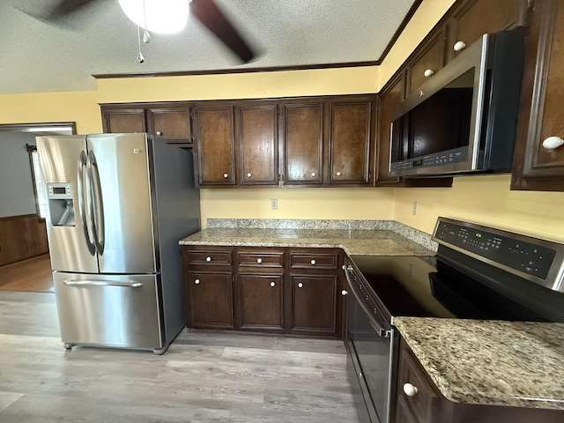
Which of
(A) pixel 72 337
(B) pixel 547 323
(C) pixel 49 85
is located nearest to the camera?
(B) pixel 547 323

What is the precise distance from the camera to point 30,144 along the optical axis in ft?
16.5

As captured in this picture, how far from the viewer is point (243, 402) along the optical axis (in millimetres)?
1703

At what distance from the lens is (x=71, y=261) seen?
7.04ft

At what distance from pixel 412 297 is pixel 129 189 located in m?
2.11

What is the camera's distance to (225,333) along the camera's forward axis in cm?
247

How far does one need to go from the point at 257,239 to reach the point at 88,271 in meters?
1.46

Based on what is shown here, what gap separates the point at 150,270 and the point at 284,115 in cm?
185

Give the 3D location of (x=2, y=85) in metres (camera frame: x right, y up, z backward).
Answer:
(-3.17, 1.42, -2.84)

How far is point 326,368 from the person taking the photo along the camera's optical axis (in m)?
2.00

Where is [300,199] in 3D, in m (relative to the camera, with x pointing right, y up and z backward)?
(0.20, 0.13, -2.81)

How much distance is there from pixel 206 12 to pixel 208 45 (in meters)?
0.70

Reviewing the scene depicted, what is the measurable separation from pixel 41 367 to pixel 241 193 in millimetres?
2272

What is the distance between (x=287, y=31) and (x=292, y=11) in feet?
0.73

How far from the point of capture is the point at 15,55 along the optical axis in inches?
87.5

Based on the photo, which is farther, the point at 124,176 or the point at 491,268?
the point at 124,176

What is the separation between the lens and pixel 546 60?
0.72 meters

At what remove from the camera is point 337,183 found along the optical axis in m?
2.51

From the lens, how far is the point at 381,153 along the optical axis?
7.57ft

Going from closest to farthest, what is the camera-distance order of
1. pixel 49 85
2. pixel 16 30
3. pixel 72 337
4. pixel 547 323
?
1. pixel 547 323
2. pixel 16 30
3. pixel 72 337
4. pixel 49 85

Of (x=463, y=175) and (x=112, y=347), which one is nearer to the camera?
(x=463, y=175)

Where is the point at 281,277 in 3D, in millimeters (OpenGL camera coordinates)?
(-4, -605, -2312)
